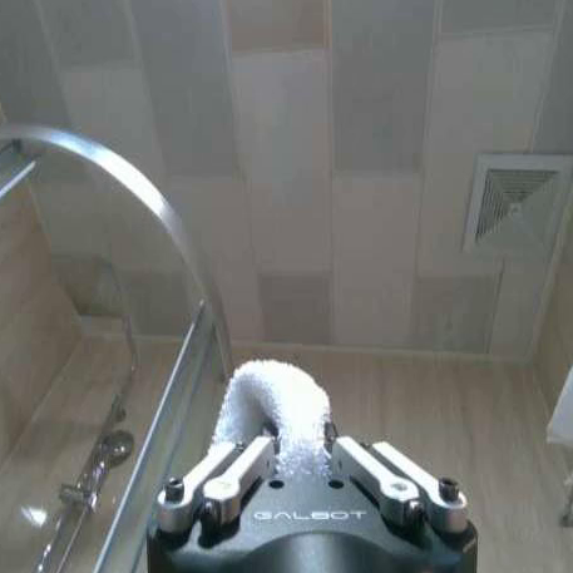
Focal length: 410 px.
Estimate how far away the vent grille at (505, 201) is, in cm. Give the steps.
Physical size: about 28.0 cm
Edges: (472, 196), (560, 210)
Size in the image = sqrt((560 - 472)^2 + (210 - 196)^2) = 89 px
Depth = focal length * physical size / size in the image = 410 * 28.0 / 89 = 129.0 cm
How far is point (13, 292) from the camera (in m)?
1.591
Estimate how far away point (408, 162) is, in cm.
135.8
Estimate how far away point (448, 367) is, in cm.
164.3
